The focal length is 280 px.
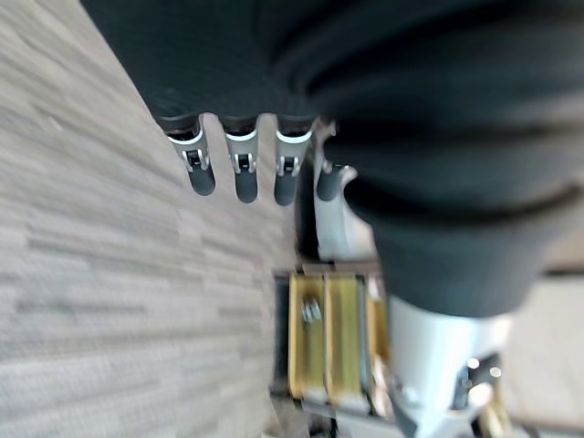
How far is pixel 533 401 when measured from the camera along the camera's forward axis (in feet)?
3.724

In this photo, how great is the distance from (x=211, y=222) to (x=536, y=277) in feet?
3.340

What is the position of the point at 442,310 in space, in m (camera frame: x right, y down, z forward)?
(0.035, 0.018, 0.069)

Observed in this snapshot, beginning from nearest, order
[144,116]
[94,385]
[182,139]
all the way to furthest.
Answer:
[182,139], [94,385], [144,116]

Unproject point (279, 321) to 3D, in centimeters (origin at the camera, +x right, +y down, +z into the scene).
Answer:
(-9.6, 42.7, 142.8)

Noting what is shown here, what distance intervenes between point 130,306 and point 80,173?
341 mm

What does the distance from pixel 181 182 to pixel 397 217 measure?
94.4cm

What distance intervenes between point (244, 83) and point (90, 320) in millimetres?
774

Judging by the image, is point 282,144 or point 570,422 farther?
point 570,422

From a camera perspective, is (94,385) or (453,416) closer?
(453,416)

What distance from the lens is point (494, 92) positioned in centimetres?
4.6

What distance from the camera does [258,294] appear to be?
1.266 m

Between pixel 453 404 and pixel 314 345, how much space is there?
136.6 centimetres

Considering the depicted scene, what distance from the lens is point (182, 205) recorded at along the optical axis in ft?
2.969

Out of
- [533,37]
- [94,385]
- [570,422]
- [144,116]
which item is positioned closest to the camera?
[533,37]

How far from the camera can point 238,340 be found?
1.122 m

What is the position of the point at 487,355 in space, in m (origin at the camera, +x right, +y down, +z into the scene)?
(0.049, 0.031, 0.074)

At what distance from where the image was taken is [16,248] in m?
0.536

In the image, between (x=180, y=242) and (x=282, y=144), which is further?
(x=180, y=242)

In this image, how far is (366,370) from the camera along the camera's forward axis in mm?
1163

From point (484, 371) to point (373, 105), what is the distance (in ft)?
0.241

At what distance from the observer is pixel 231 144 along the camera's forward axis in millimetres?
141

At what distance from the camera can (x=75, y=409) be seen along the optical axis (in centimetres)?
61.0
